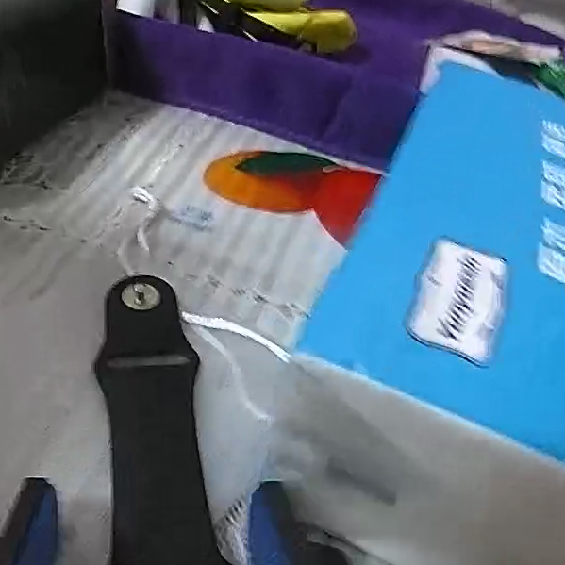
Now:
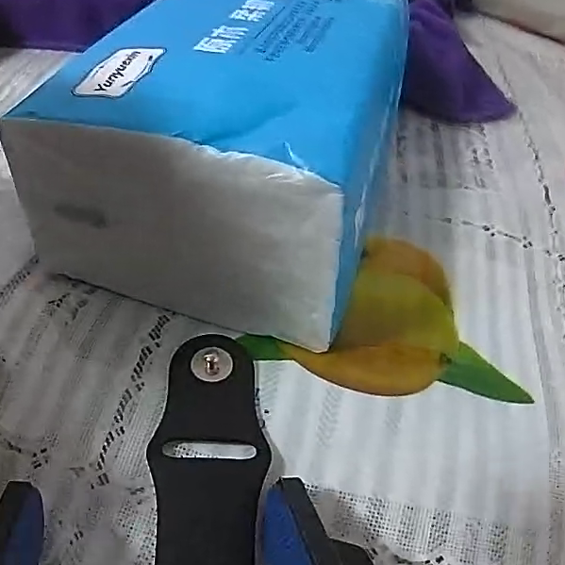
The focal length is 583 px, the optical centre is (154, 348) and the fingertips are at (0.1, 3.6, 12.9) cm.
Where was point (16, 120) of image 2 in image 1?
[334, 369]
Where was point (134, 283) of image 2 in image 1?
[392, 548]
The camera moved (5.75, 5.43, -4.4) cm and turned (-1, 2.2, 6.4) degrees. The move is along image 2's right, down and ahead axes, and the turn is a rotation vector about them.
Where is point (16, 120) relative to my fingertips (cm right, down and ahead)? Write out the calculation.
In image 1: (334, 369)
Lens distortion: noticeable, but triangulation still works here
Corrected for the turn = (334, 369) rotated by (1, -2.2, -6.4) degrees = (310, 340)
Disparity in x = 310 − 16 = 294 px
Pixels from centre = 310 − 154 = 156 px
Depth = (focal length × move right − pixels from centre × move ahead) / disparity = (583 × 5.75 − 156 × (-4.4)) / 294 = (3352.25 − (-686.4)) / 294 = 4038.65 / 294 = 13.7 cm
Right of the camera ≈ -3.5 cm
Down from the camera ≈ -5.8 cm
Offset = (right, down, depth) − fingertips = (-3.5, -5.8, 13.7) − (0.1, 3.6, 12.9) = (-3.6, -9.4, 0.8) cm
Between the fingers? no
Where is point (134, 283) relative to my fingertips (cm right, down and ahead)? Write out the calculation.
In image 1: (392, 548)
Lens distortion: too large to triangulate
Estimated depth ≈ 15.9 cm
Right of the camera = (x − centre x) × depth / focal length = (134 − 154) × 15.9 / 583 = -0.5 cm
Down from the camera = (y − centre y) × depth / focal length = (283 − 348) × 15.9 / 583 = -1.8 cm
Offset = (right, down, depth) − fingertips = (-0.5, -1.8, 15.9) − (0.1, 3.6, 12.9) = (-0.6, -5.4, 3.0) cm
Between the fingers? no
